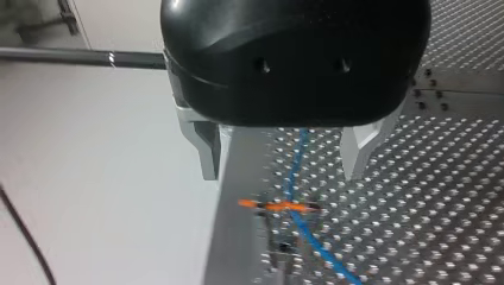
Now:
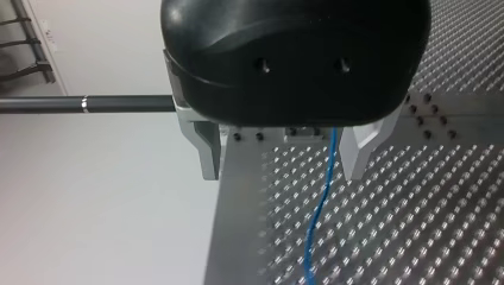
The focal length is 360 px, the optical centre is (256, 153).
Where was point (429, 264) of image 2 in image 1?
[400, 214]
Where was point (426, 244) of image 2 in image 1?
[400, 198]
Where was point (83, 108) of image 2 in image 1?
[110, 63]
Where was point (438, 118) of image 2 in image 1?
[434, 91]
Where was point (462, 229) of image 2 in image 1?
[435, 189]
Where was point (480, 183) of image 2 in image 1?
[460, 152]
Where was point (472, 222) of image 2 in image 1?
[444, 184]
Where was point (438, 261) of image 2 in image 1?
[407, 213]
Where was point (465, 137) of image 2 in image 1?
[455, 111]
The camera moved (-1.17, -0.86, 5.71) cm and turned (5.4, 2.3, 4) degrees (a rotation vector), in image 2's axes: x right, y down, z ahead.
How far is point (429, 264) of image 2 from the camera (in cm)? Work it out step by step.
In image 1: (400, 214)
Lens distortion: small
Without the rotation = (400, 214) rotated by (-5.4, -2.3, -4) degrees = (391, 238)
Shift in x = 391 - 429 = -38 px
Pixels from centre = 391 - 256 = 135 px
Depth = (focal length * move right - pixels from centre * move ahead) / shift = (360 * (-1.17) - 135 * 5.71) / (-38) = (-421.2 - 770.85) / (-38) = -1192.05 / (-38) = 31.4 cm
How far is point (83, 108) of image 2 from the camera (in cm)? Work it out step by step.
In image 1: (110, 63)
Lens distortion: small
Without the rotation = (110, 63) rotated by (-5.4, -2.3, -4) degrees = (91, 108)
Shift in x = 91 - 83 = 8 px, too small to triangulate
Estimated depth ≈ 60.6 cm
